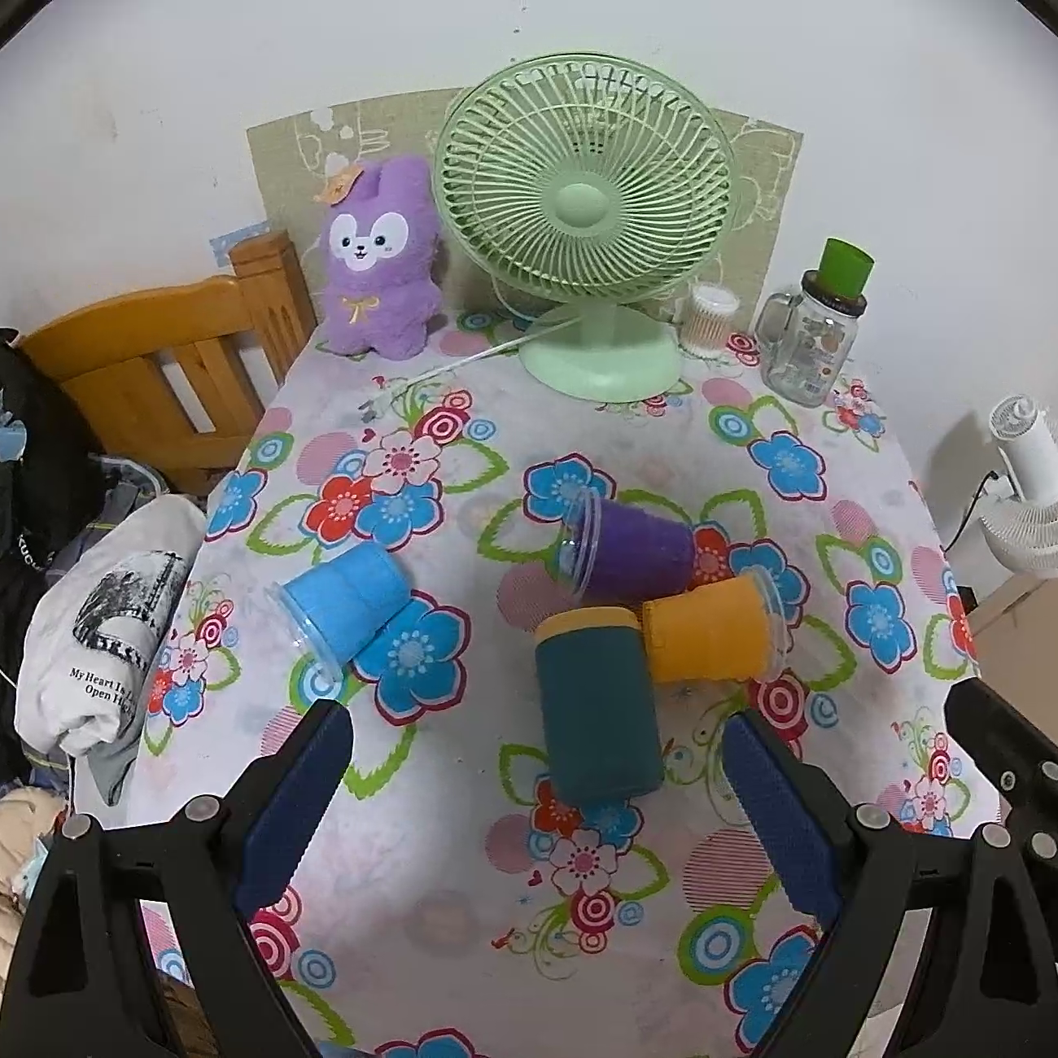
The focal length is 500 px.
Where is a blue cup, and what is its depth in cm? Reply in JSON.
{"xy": [341, 601], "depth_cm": 29.2}
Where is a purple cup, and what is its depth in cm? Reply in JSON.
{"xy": [617, 553], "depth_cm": 30.8}
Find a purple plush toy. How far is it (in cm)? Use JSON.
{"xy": [382, 237], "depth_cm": 40.5}
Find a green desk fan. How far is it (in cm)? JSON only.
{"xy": [580, 174], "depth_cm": 24.8}
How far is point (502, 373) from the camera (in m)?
0.49
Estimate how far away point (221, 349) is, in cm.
55.2
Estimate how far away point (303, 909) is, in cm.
23.9
